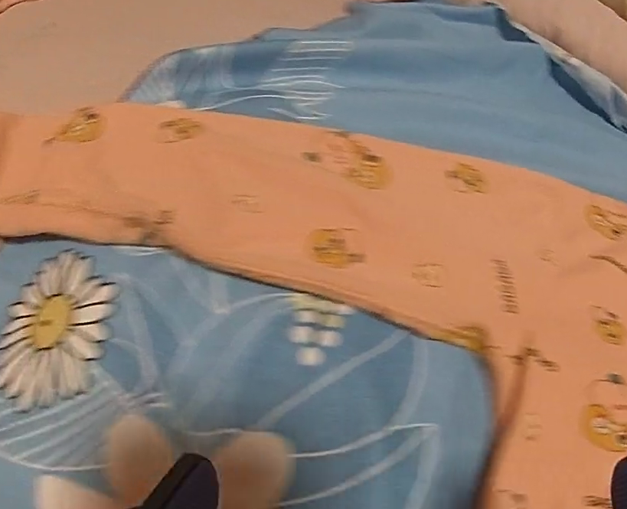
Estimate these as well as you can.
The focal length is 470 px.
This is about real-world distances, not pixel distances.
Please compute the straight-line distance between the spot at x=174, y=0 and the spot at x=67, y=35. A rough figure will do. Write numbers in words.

eleven centimetres

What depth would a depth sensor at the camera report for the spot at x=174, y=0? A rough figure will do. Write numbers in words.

thirty-eight centimetres

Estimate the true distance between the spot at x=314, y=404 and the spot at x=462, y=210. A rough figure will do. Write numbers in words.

fourteen centimetres

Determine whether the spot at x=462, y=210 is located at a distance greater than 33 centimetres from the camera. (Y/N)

N

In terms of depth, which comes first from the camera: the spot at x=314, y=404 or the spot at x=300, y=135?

the spot at x=314, y=404

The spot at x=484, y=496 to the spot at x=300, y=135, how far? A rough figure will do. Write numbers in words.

twenty-two centimetres

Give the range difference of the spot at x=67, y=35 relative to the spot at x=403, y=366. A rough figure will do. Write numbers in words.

thirteen centimetres

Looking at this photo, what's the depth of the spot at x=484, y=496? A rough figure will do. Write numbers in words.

sixteen centimetres

